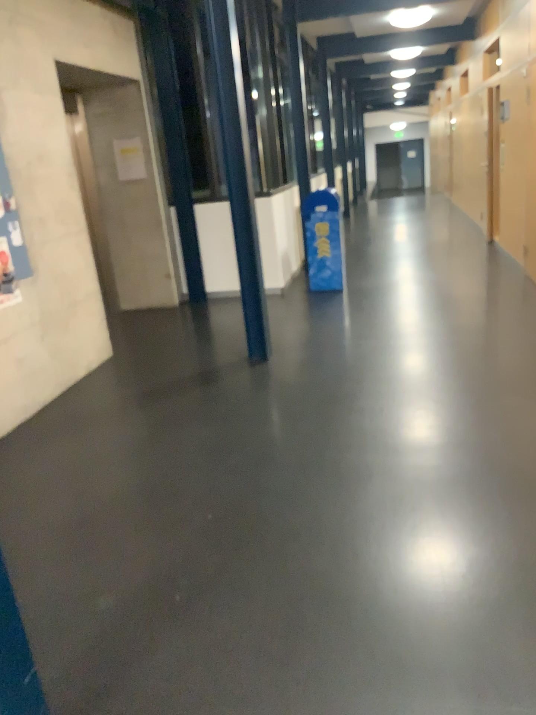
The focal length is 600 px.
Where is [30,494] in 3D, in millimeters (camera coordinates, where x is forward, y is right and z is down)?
(2953, -1158, 709)

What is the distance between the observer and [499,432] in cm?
303

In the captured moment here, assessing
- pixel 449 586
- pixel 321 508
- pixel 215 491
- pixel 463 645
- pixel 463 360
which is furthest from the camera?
pixel 463 360

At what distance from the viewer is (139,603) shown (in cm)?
212

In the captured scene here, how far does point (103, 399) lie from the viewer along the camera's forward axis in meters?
4.11

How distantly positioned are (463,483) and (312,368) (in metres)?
1.76

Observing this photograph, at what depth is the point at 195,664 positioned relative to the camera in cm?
183

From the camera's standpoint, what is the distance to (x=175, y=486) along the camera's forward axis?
2891mm

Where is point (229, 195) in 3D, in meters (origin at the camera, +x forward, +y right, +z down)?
(4.28, -0.27, -1.09)

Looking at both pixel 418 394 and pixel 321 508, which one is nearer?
pixel 321 508

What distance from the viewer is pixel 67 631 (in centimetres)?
203

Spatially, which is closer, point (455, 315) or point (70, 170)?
point (70, 170)

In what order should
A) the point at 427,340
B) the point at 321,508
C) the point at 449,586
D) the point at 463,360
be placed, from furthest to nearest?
the point at 427,340 > the point at 463,360 > the point at 321,508 > the point at 449,586

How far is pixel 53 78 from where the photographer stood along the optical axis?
438 cm

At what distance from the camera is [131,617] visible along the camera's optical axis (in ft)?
6.75

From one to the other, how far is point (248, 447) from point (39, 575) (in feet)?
4.05

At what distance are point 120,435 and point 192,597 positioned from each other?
1567mm

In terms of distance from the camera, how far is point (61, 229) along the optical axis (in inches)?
173

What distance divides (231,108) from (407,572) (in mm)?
3212

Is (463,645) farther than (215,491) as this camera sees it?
No

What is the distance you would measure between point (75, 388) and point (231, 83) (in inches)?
94.4

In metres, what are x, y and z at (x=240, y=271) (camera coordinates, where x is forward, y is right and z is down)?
(4.37, -0.19, -0.57)

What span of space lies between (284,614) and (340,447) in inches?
47.6
